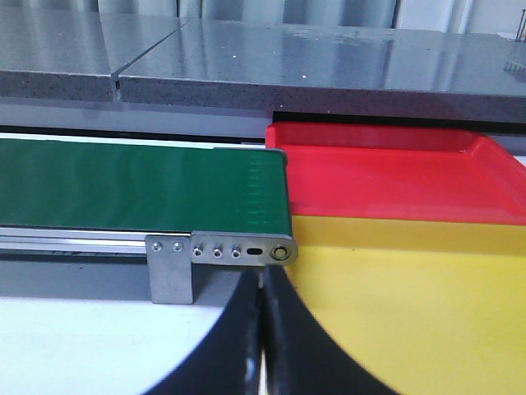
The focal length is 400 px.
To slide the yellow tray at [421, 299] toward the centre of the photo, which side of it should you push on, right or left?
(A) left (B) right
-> B
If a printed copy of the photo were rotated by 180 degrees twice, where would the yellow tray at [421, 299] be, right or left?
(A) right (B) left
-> A
